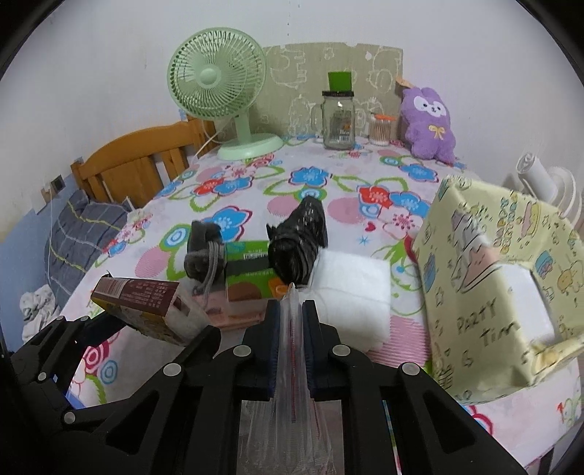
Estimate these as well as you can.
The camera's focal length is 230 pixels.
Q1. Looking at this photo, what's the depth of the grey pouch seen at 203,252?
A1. 197 millimeters.

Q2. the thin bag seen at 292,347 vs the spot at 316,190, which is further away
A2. The spot at 316,190.

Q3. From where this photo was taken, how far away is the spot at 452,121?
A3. 444 millimeters.

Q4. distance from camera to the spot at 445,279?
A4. 132 millimeters.

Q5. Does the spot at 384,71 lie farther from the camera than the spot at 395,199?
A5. Yes.

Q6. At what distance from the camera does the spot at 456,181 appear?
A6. 138 millimeters.

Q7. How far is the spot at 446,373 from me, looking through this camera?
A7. 102 millimeters.

